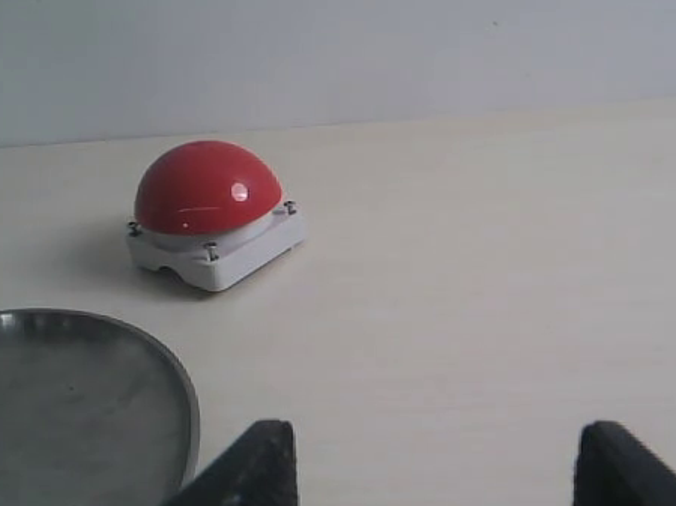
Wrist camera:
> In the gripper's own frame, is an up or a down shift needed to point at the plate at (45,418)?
Down.
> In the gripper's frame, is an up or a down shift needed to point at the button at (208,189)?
Down.
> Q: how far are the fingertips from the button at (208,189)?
34.5 centimetres.
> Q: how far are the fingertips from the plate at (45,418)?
31.5 centimetres.
